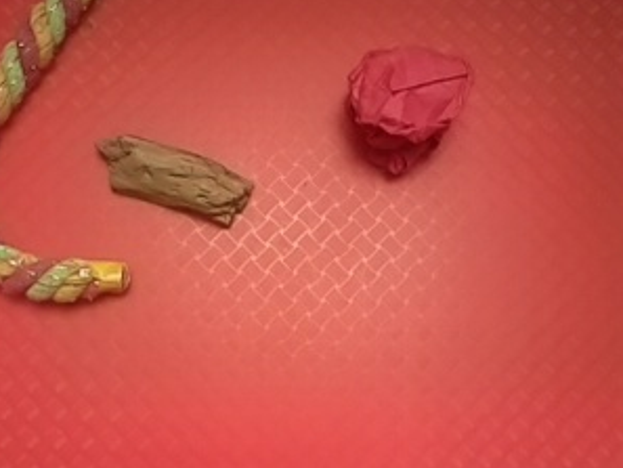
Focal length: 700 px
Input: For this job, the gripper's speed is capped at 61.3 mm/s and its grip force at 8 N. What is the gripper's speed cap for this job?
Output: 61.3 mm/s
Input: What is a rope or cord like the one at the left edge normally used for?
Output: Tying or binding things
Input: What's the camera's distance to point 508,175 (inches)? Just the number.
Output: 12.1
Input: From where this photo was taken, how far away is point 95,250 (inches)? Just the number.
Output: 11.2
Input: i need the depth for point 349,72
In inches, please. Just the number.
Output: 12.3
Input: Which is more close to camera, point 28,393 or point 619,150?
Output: point 28,393
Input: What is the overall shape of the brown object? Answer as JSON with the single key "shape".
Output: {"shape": "elongated"}
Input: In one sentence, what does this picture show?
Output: A brown, bark-like piece, a crumpled reddish wad and parts of a twisted multicoloured cord lie on a red surface with a woven pattern.
